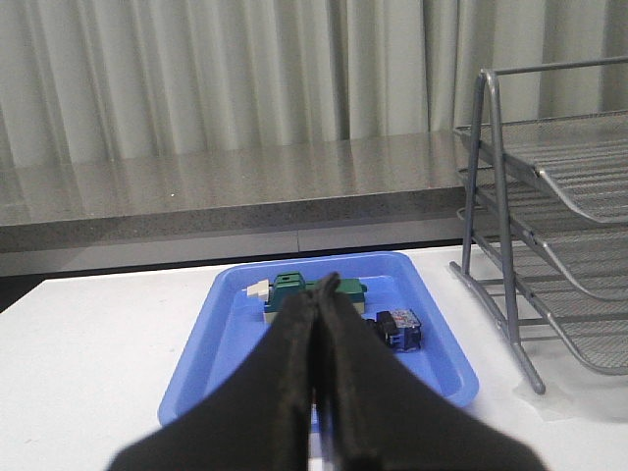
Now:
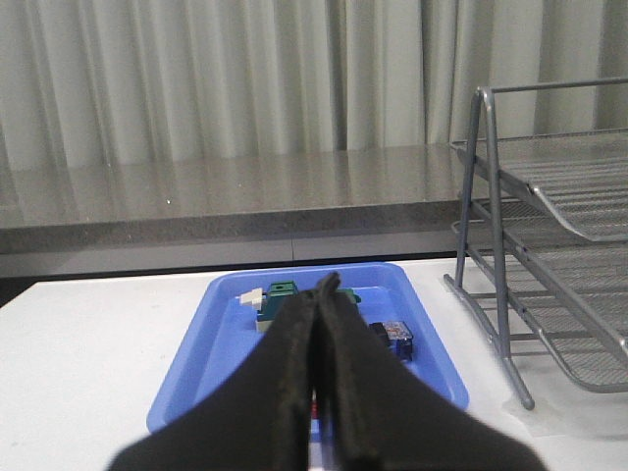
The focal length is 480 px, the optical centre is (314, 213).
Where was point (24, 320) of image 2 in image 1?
[32, 316]
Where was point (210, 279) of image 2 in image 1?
[216, 272]
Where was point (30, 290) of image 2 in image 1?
[39, 288]
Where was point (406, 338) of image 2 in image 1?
[414, 325]
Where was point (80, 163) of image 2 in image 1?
[84, 160]
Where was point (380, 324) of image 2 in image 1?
[387, 312]
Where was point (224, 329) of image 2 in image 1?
[232, 320]
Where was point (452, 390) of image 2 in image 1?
[462, 376]
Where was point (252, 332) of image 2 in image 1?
[260, 323]
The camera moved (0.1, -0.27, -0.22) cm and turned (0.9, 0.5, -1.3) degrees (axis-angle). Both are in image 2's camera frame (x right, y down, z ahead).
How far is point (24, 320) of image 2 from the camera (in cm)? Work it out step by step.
Match in image 1: (32, 316)
Lens distortion: small
Corrected for the turn = (32, 316) rotated by (-0.9, -0.5, 1.3) degrees = (23, 318)
Parallax in y = 318 - 320 = -2 px, too small to triangulate
Estimated depth ≈ 64.7 cm
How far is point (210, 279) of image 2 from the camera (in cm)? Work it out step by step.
Match in image 1: (216, 272)
Lens distortion: small
Corrected for the turn = (216, 272) rotated by (-0.9, -0.5, 1.3) degrees = (210, 277)
Parallax in y = 277 - 279 = -2 px, too small to triangulate
Estimated depth ≈ 73.7 cm
